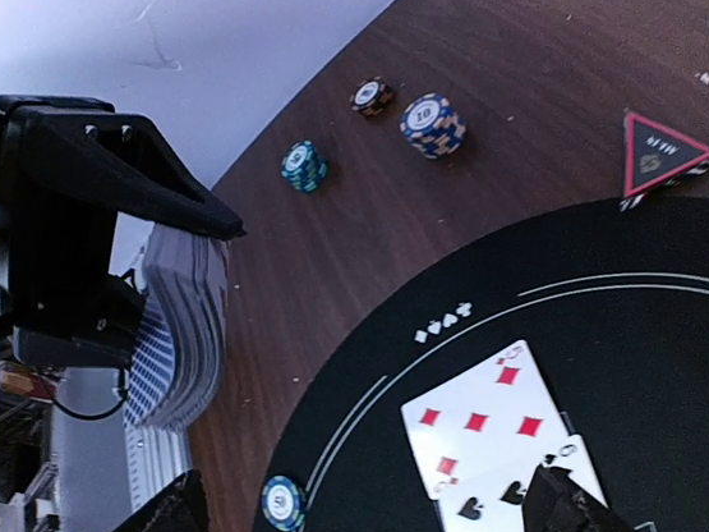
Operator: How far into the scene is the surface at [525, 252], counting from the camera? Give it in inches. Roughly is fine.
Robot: 9
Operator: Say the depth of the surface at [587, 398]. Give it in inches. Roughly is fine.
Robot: 7
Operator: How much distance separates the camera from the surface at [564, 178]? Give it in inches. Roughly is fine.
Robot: 9
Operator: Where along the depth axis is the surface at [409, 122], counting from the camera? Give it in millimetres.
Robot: 308
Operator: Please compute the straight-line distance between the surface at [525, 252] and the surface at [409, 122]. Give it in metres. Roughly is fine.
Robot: 0.13
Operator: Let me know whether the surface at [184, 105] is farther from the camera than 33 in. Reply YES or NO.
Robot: NO
